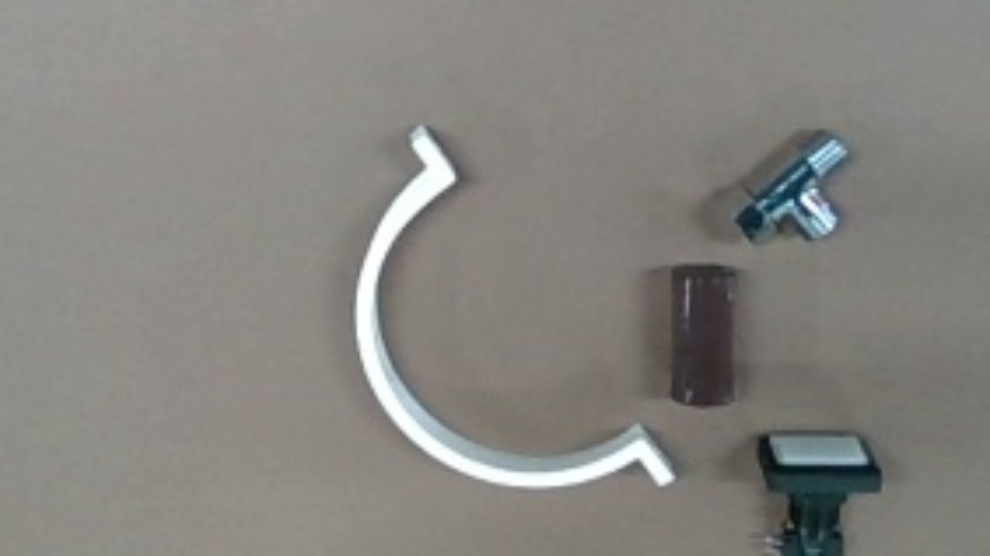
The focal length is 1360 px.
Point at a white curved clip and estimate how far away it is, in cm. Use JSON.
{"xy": [474, 459], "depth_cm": 63.5}
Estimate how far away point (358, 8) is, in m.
0.624
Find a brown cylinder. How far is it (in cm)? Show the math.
Location: (697, 284)
Endpoints: (704, 267), (704, 403)
Span in pixels = 403 - 267 = 136 px
Real span: about 6.2 cm
Depth = focal length * real span / span in pixels = 1360 * 6.2 / 136 = 62.0 cm
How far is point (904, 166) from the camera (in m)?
0.615
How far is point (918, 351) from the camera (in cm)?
62.8
